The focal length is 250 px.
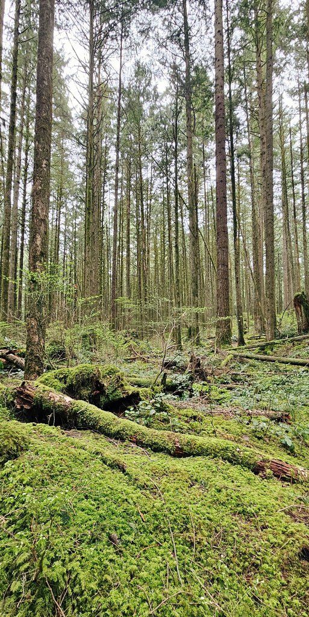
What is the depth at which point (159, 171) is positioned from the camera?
46.2ft

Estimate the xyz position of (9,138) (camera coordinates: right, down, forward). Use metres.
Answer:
(-4.81, -5.64, 8.47)

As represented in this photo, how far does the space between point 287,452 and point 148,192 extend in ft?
55.7

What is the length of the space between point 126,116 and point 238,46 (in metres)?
5.46

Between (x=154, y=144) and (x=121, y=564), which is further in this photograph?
(x=154, y=144)

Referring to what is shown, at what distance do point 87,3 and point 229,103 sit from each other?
5.38 metres

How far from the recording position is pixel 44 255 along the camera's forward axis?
369 centimetres

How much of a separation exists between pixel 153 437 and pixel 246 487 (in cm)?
89

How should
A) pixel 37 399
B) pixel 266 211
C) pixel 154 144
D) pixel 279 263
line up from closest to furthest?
pixel 37 399 < pixel 266 211 < pixel 154 144 < pixel 279 263

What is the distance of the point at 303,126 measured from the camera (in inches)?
675

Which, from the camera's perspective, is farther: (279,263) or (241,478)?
(279,263)

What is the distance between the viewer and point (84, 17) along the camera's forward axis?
7699 mm

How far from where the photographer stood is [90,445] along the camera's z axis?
2139 millimetres

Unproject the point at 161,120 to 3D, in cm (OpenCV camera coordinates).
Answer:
(33, -847, 1146)

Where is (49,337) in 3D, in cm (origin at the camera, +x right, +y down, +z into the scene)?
(-246, 67, 599)

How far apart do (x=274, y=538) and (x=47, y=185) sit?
462 centimetres

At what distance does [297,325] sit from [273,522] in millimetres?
6720

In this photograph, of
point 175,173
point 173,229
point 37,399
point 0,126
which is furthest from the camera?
point 173,229

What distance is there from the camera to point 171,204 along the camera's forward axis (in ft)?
54.9

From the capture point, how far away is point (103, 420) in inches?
103

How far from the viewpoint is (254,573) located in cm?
131

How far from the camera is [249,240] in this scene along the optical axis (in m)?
26.5

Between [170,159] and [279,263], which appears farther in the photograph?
[279,263]
